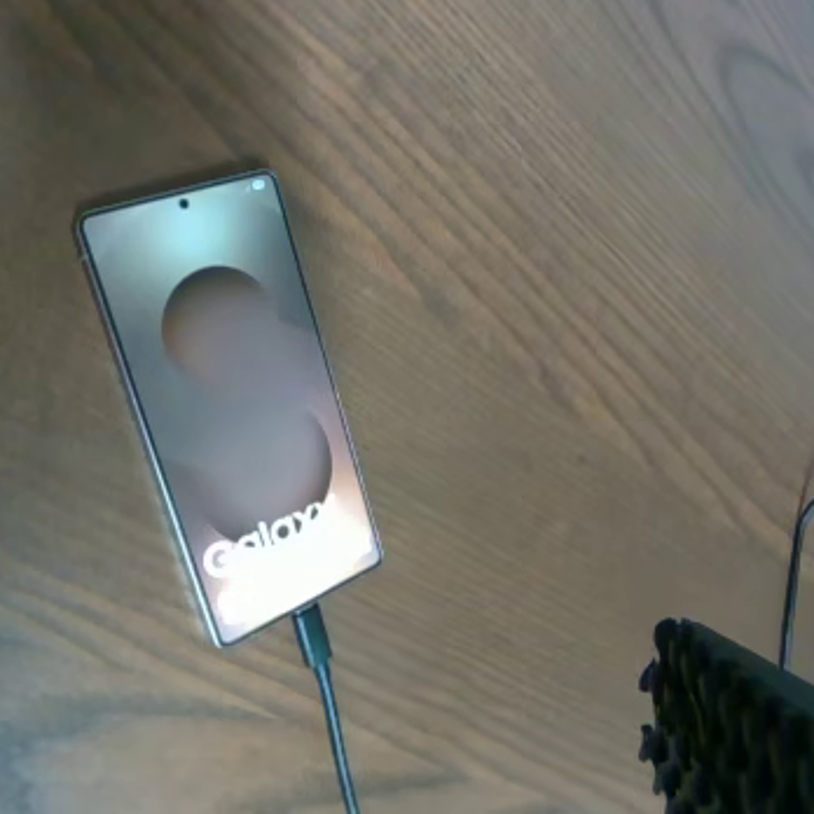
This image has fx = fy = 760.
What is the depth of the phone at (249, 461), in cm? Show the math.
Real size ≈ 16.0 cm
Edges: (172, 191), (292, 610)
Apparent size = sqrt((292 - 172)^2 + (610 - 191)^2) = 436 px
Depth = focal length * real size / apparent size = 760 * 16.0 / 436 = 27.9 cm
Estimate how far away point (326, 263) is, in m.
0.307
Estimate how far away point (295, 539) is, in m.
0.290
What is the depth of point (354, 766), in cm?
31.8
